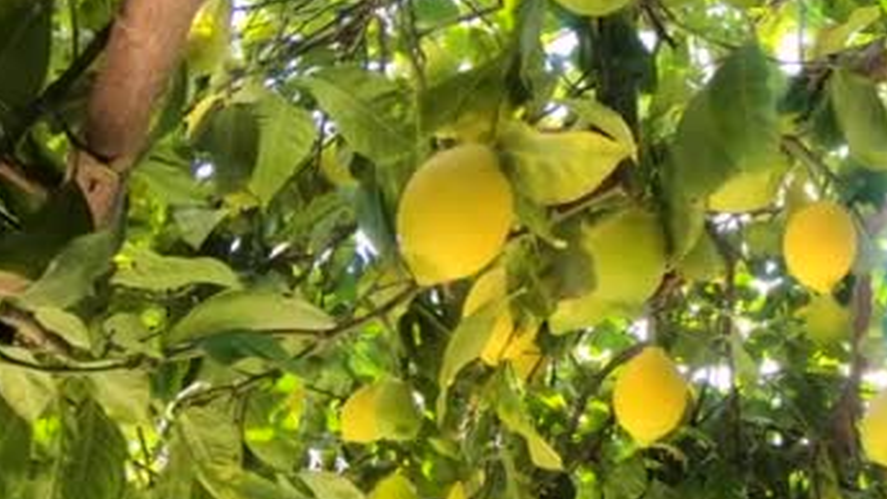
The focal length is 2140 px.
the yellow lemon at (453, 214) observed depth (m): 1.25
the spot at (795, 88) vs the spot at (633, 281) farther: spot at (795, 88)
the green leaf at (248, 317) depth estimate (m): 1.25
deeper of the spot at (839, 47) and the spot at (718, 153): spot at (839, 47)
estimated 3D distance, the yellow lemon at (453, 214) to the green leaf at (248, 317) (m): 0.13
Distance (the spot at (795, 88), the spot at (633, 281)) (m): 0.29
